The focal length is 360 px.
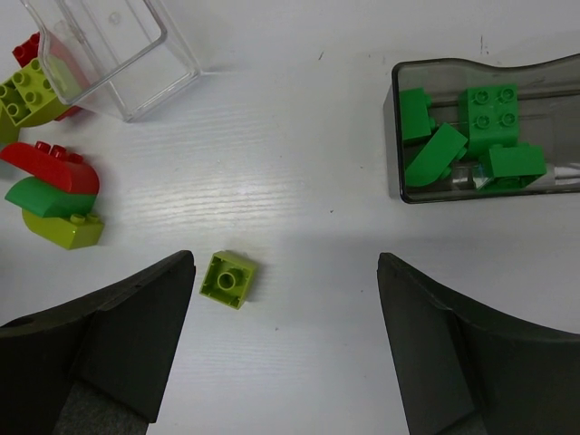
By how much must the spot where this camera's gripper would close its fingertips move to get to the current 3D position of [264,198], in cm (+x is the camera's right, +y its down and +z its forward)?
(-2.0, -3.2, 12.4)

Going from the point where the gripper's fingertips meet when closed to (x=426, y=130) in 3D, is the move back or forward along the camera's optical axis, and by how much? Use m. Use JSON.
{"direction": "forward", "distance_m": 0.078}

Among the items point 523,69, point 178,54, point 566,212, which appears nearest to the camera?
point 523,69

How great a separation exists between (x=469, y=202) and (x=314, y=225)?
115 mm

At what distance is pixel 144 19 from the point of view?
0.279m

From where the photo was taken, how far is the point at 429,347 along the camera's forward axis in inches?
3.58

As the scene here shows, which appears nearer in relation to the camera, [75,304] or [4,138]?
[75,304]

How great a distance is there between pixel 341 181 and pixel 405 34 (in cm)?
11.8

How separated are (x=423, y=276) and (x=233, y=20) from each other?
0.250 metres

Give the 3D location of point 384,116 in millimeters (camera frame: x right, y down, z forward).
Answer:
(64, -73, 263)

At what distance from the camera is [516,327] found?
0.073 metres

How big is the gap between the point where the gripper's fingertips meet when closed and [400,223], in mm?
141

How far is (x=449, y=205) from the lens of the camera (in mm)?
260

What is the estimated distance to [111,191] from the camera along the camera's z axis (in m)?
0.285

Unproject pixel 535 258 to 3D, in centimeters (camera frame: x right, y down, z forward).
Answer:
(17.2, 3.2, 25.5)

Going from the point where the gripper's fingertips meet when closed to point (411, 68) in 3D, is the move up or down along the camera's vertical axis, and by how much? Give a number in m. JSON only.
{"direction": "up", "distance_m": 0.102}

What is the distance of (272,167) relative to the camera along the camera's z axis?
0.272 meters

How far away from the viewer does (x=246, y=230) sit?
275 mm

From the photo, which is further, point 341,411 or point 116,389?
point 341,411

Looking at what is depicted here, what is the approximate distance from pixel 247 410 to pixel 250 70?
0.870 feet

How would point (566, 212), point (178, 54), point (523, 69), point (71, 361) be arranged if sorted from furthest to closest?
point (178, 54) > point (566, 212) > point (523, 69) > point (71, 361)

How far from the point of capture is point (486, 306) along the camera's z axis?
0.090 metres

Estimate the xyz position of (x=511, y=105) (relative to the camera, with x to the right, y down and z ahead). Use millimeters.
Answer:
(141, -72, 233)

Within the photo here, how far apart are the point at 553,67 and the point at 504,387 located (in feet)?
0.751

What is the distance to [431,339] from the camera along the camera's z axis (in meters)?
0.089

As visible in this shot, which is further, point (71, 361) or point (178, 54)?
point (178, 54)

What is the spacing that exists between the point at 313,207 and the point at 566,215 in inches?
7.18
